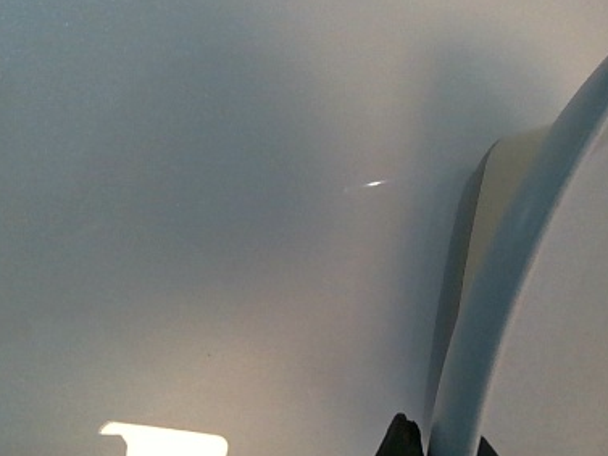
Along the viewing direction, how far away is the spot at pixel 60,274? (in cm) 34.4 centimetres.
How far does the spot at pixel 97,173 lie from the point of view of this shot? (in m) 0.360 metres.
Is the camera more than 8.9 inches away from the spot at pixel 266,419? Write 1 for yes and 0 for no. 1
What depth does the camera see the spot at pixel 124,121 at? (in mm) 370 millimetres.
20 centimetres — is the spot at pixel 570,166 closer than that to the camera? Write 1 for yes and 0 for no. 1
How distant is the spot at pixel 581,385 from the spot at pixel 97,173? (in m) 0.299 metres.
